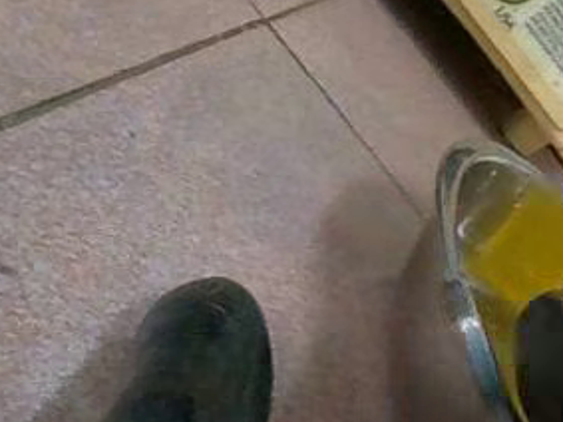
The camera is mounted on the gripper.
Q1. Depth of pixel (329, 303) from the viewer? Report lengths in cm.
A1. 16.1cm

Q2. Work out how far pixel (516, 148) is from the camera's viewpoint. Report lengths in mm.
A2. 332mm

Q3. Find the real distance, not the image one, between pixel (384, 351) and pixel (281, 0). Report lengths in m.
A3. 0.116m

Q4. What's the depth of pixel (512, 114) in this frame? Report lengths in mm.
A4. 329mm

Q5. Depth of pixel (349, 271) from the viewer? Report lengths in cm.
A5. 17.5cm

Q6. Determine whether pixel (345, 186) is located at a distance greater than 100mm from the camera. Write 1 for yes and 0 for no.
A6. 1

